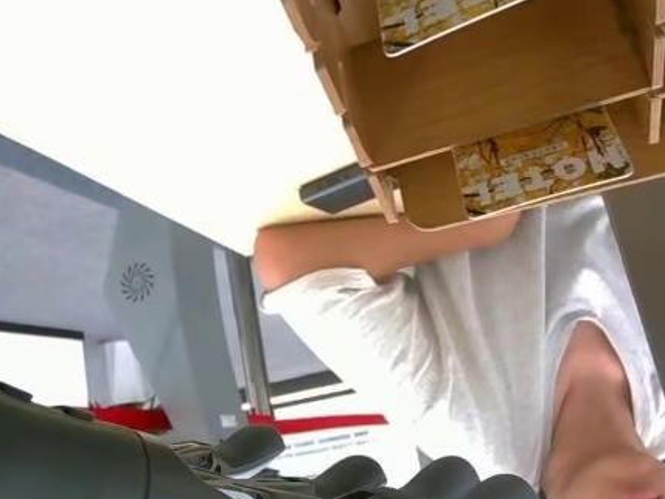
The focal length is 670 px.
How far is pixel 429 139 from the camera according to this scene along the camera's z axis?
228mm

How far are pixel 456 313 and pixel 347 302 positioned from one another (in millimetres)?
124

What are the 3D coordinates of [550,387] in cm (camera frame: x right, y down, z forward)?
(21.1, 13.3, 62.9)

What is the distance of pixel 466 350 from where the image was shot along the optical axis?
657 mm

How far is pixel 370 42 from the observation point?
0.24m

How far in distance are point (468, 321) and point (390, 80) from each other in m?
0.46

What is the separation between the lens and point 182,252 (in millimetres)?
1485

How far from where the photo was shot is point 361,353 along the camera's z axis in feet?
2.08

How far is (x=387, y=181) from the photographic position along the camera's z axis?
0.25 metres

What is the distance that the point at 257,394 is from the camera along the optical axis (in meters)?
1.79

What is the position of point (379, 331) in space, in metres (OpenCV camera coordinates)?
(0.046, 0.079, 0.630)

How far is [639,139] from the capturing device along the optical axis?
0.752ft

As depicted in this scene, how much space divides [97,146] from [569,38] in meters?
0.30

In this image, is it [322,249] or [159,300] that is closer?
[322,249]

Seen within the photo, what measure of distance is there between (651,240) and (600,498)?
27.8cm

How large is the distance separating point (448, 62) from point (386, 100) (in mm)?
25

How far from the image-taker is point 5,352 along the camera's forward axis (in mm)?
2963

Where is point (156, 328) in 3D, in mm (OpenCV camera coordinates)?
(-373, 171, 1432)

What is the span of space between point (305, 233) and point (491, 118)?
0.41 meters
